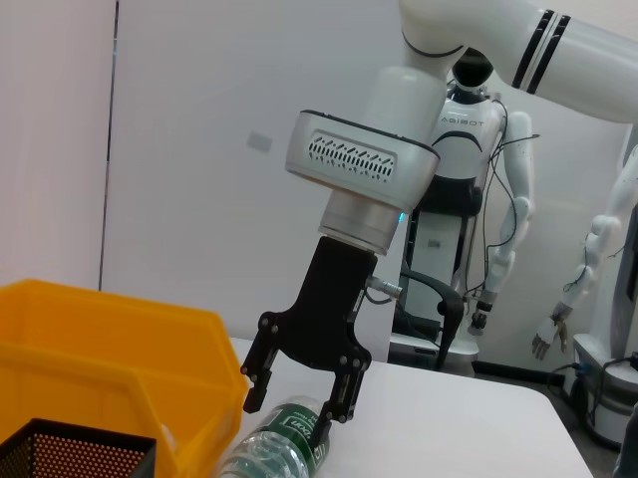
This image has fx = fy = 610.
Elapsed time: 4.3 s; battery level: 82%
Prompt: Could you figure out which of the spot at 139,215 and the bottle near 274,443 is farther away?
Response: The spot at 139,215

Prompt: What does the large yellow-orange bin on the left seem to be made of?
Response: Plastic

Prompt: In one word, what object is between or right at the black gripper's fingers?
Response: Bottle

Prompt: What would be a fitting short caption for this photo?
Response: Robot arm at a white table

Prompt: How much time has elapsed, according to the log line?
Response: The elapsed time is 4.3 s.

